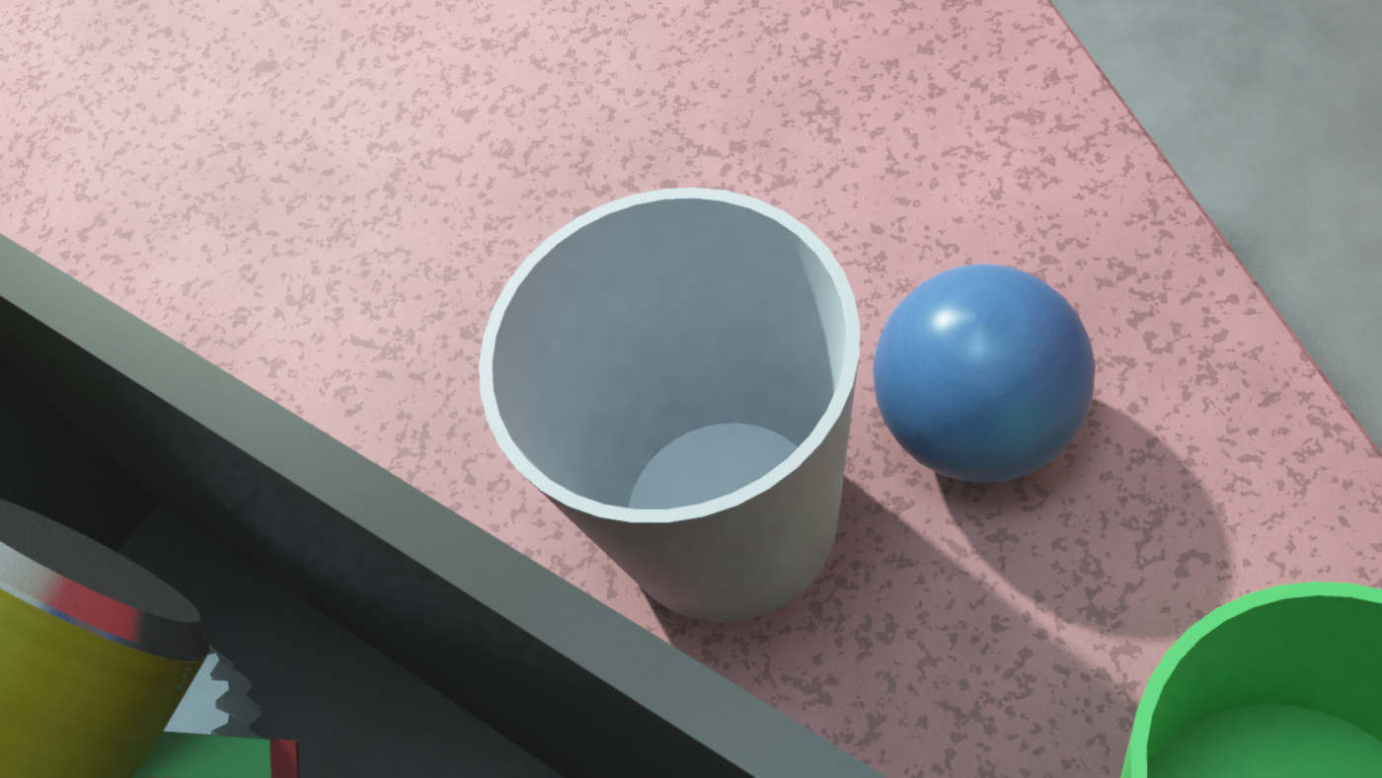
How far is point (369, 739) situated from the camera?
421 millimetres

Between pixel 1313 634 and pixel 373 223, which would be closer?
pixel 1313 634

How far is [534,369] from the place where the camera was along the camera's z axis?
1.259 feet

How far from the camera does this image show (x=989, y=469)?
39.9 centimetres

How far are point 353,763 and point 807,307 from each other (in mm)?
170

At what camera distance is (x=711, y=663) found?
1.371 ft

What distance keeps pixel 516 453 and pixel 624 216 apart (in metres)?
0.07

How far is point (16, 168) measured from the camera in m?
0.55

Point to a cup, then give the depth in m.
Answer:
[683,393], 0.434 m

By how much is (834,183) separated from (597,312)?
0.391ft

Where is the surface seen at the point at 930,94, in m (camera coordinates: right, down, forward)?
(0.075, -0.092, 0.496)

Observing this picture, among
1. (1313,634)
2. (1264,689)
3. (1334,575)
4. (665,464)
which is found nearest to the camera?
(1313,634)

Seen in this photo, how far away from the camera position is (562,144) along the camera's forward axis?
511 millimetres

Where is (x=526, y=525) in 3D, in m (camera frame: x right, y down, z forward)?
(-0.046, 0.038, 0.447)

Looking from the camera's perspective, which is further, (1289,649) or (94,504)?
(94,504)

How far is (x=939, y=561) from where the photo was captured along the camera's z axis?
1.382ft

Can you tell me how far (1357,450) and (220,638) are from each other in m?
0.31

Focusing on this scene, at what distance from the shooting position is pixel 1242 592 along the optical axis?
0.40 metres
